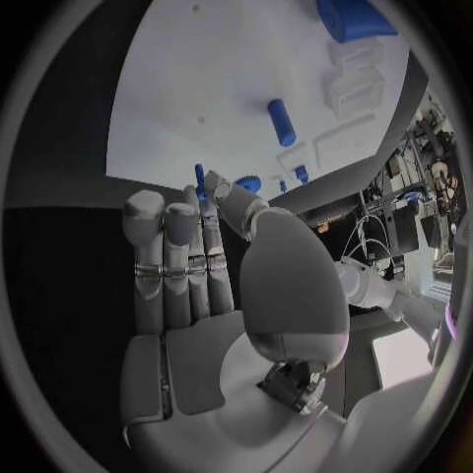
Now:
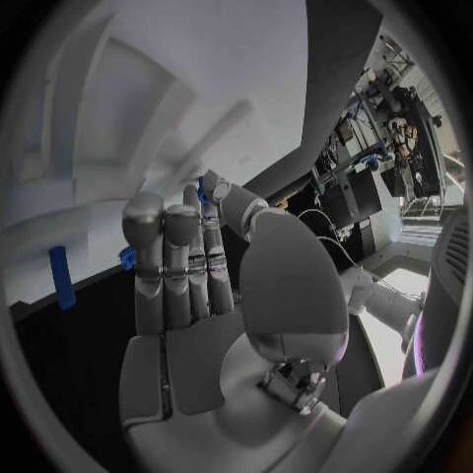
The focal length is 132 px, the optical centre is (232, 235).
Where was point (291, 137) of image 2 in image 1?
[374, 145]
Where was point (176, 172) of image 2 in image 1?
[335, 131]
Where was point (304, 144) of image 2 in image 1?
[375, 155]
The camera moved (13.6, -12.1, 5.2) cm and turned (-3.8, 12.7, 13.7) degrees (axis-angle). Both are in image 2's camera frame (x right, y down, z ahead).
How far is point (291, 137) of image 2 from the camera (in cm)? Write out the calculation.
Same point in image 1: (374, 145)
Lens distortion: too large to triangulate
Depth by eye ≈ 14.8 cm
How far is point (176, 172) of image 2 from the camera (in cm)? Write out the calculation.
Same point in image 1: (335, 131)
Lens distortion: too large to triangulate
Depth by eye ≈ 10.6 cm
